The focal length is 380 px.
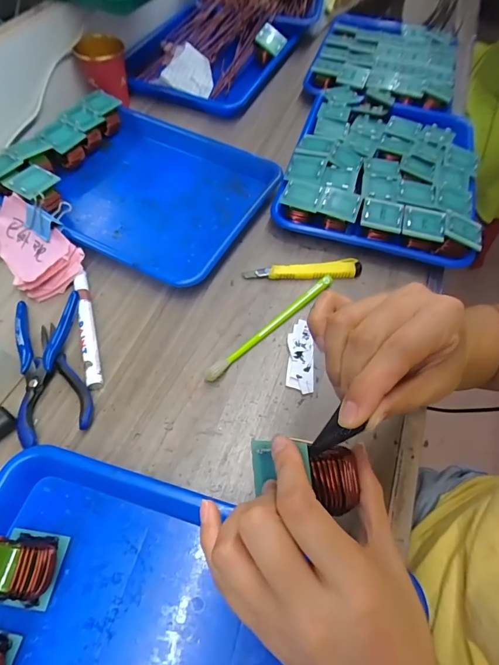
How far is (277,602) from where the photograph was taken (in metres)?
0.149

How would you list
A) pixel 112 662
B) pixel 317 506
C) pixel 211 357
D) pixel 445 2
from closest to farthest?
pixel 317 506
pixel 112 662
pixel 211 357
pixel 445 2

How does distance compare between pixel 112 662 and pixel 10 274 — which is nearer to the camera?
pixel 112 662

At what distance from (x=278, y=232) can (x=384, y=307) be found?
1.034 feet

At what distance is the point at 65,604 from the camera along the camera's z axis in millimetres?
275

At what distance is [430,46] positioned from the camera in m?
0.666

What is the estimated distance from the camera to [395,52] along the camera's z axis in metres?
0.673

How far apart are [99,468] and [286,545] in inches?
7.92

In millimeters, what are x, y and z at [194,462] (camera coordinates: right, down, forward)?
(-49, 114, 334)

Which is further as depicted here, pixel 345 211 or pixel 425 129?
pixel 425 129

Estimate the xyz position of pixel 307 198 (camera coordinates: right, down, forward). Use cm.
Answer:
(7.1, -16.3, 45.9)

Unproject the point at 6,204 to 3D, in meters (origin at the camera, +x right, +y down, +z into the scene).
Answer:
(-0.276, -0.146, 0.430)

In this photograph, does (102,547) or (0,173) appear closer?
(102,547)

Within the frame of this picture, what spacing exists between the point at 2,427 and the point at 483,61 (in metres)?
1.280

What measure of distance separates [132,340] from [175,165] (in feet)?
1.000

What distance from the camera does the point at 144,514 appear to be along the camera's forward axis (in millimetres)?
306

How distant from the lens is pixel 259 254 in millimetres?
471

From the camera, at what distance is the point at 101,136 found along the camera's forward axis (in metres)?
0.553

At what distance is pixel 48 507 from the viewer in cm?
30.7

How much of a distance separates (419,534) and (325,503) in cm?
26.1

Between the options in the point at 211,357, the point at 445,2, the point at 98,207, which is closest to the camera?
the point at 211,357

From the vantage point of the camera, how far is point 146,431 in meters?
0.347

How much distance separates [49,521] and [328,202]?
42.7 cm
